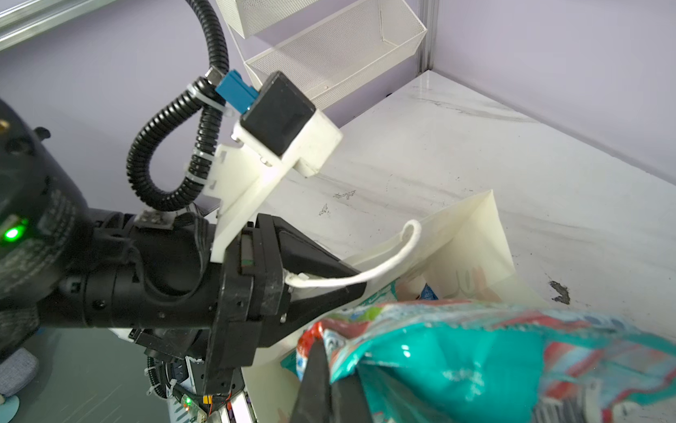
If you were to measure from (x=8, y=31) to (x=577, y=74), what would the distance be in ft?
2.893

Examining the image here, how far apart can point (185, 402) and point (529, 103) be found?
83.7cm

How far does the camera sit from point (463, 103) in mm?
657

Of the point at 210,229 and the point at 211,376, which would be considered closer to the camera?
the point at 211,376

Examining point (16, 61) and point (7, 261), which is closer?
point (7, 261)

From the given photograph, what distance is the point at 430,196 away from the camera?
53.7 cm

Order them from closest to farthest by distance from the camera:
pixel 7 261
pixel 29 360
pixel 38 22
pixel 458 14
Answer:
pixel 7 261, pixel 38 22, pixel 29 360, pixel 458 14

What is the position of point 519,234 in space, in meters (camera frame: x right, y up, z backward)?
(0.300, -0.035, -0.467)

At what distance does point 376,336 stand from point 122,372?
58.2cm

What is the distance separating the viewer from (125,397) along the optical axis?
0.441 meters

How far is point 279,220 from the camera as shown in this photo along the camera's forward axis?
0.607ft

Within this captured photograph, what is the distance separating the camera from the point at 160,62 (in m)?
0.432

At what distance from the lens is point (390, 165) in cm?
59.7

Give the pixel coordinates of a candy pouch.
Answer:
(469, 374)

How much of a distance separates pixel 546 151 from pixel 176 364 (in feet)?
2.475

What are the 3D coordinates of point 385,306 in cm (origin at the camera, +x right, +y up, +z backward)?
(1.6, -3.1, -9.8)

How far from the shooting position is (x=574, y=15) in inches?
18.33

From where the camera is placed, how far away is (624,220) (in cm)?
44.8
